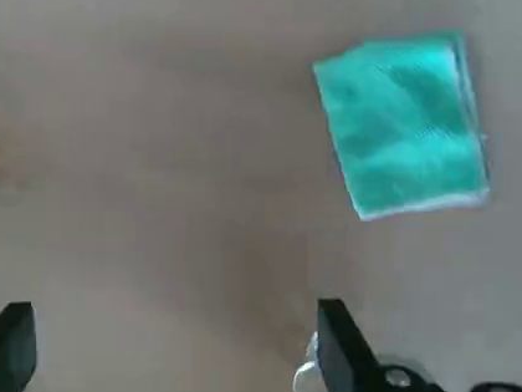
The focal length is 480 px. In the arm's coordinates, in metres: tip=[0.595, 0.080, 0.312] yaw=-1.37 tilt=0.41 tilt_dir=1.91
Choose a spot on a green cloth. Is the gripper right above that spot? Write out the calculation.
Green cloth: pixel (397, 97)
Going straight down, the gripper lands at: (331, 141)
Offset right in the image ≈ 0.053 m
Offset up in the image ≈ 0.041 m
Image right, in the arm's axes = (cos(yaw), sin(yaw)) = (cos(-1.37), sin(-1.37)) = (0.199, -0.980)
Image up, in the arm's axes = (-sin(yaw), cos(yaw)) = (0.980, 0.199)
Move = offset right * image right + offset up * image up = 0.053 * (0.199, -0.980) + 0.041 * (0.980, 0.199) = (0.051, -0.044) m
Target = tip + move = (0.595, 0.080) + (0.051, -0.044) = (0.646, 0.036) m
Length of the move = sqrt(0.051^2 + (-0.044)^2) = 0.067 m
Lined up (within 0.02 m)? 0.067 >= 0.02, so no
